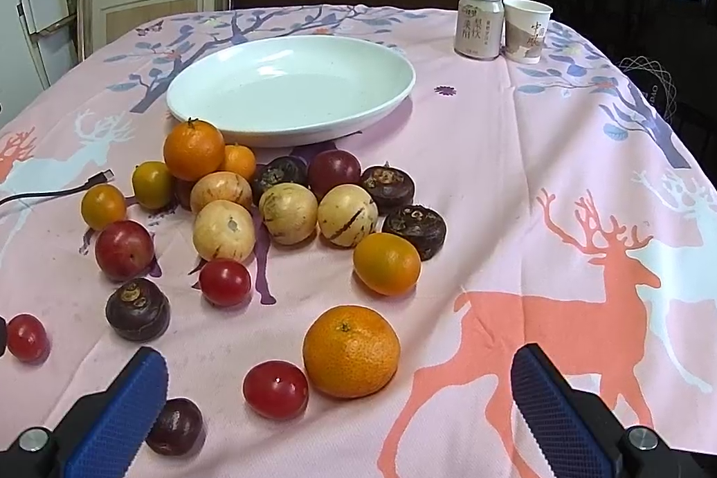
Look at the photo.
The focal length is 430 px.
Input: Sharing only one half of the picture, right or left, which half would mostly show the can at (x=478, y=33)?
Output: right
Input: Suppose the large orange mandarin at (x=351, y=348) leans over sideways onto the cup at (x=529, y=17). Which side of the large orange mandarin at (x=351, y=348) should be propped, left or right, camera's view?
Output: right
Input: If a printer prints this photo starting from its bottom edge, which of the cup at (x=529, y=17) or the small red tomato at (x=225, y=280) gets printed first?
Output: the small red tomato
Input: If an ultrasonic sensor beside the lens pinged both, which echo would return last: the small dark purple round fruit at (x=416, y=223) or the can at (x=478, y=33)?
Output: the can
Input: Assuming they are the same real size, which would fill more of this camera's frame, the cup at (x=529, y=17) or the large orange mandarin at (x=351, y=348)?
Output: the large orange mandarin
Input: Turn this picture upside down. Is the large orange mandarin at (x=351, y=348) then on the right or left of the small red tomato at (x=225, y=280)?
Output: left
